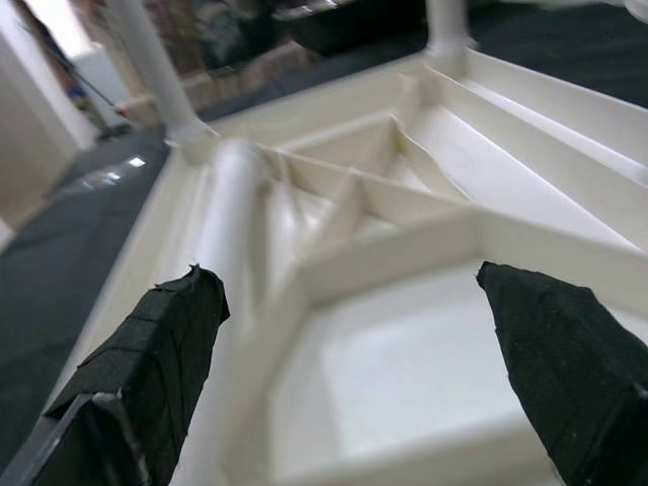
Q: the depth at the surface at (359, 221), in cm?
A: 26.2 centimeters
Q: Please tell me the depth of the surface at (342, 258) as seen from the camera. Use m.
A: 0.214 meters
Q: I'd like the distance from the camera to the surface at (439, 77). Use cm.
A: 38.0 centimeters
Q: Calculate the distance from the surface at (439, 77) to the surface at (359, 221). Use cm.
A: 20.0 centimeters
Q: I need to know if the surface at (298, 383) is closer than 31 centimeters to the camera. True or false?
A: true
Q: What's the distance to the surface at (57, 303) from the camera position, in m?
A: 0.322 meters
